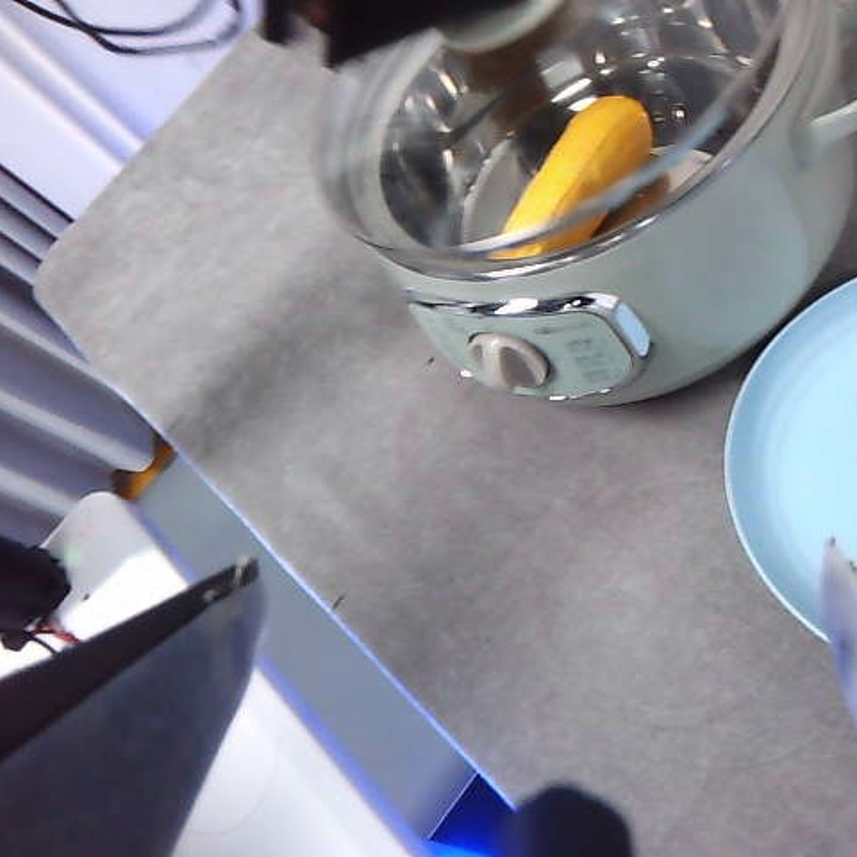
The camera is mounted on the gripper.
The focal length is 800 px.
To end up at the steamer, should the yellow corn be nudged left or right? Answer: Right.
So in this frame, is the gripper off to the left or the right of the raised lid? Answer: Right.
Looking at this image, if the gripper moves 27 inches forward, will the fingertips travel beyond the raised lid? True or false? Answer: True.
